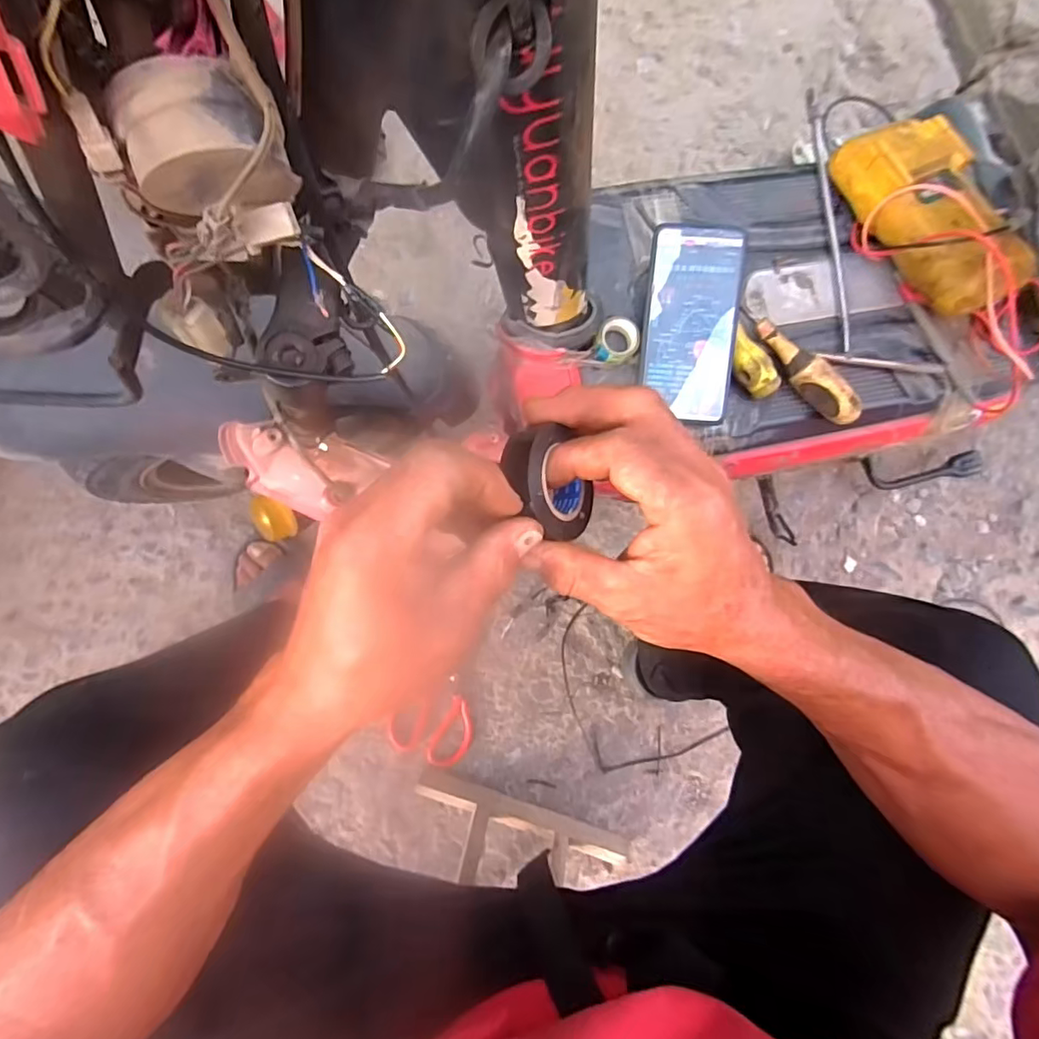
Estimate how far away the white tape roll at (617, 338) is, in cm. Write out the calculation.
Opposite edges: (617, 317), (617, 364)
Actual size across the view ≈ 4.1 cm
Apparent size = 364 − 317 = 47 px
Focal length ≈ 560 px
Distance = focal length × actual size ÷ apparent size = 560 × 4.1 ÷ 47 = 48.9 cm
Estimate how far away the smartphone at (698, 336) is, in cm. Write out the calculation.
Opposite edges: (701, 226), (680, 420)
Actual size across the view ≈ 16.4 cm
Apparent size = √((701 − 680)² + (420 − 226)²) = 195 px
Distance = focal length × actual size ÷ apparent size = 560 × 16.4 ÷ 195 = 47.1 cm
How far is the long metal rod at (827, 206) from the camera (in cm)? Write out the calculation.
Opposite edges: (827, 106), (842, 355)
Actual size across the view ≈ 23.2 cm
Apparent size = √((842 − 827)² + (355 − 106)²) = 249 px
Distance = focal length × actual size ÷ apparent size = 560 × 23.2 ÷ 249 = 52.2 cm
